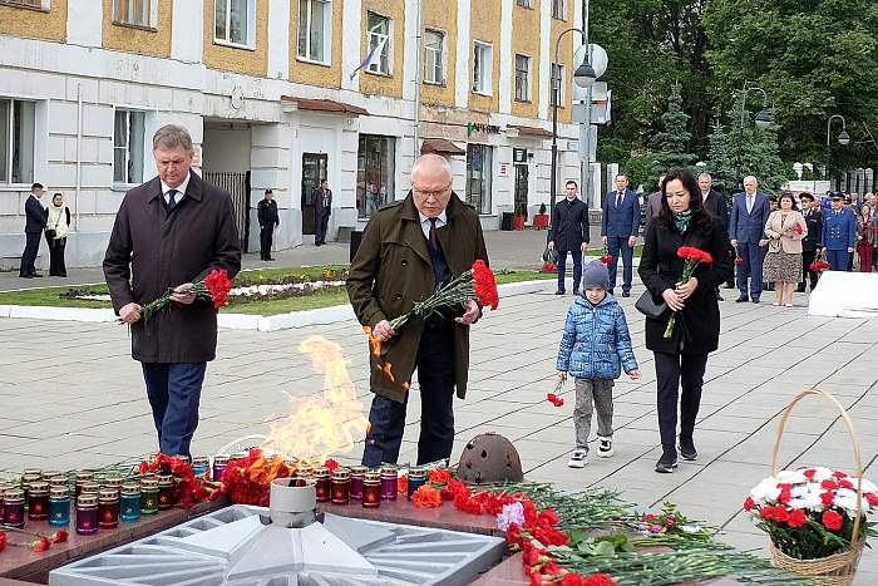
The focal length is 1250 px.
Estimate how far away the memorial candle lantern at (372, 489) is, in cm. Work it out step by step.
Edge pixels: (372, 470), (371, 507)
Real span ≈ 15.1 cm
Span in the image = √((372 − 371)² + (507 − 470)²) = 37 px
Distance = focal length × real span / span in the image = 1250 × 15.1 / 37 = 510.1 cm
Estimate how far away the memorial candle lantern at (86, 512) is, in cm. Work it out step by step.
Edge pixels: (86, 494), (86, 535)
Real span ≈ 14.9 cm
Span in the image = 535 − 494 = 41 px
Distance = focal length × real span / span in the image = 1250 × 14.9 / 41 = 454.3 cm
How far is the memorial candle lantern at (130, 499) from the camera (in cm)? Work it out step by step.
Edge pixels: (130, 482), (130, 522)
Real span ≈ 15.4 cm
Span in the image = 522 − 482 = 40 px
Distance = focal length × real span / span in the image = 1250 × 15.4 / 40 = 481.2 cm
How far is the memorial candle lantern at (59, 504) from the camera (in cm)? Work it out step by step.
Edge pixels: (60, 485), (59, 527)
Real span ≈ 15.4 cm
Span in the image = √((60 − 59)² + (527 − 485)²) = 42 px
Distance = focal length × real span / span in the image = 1250 × 15.4 / 42 = 458.3 cm
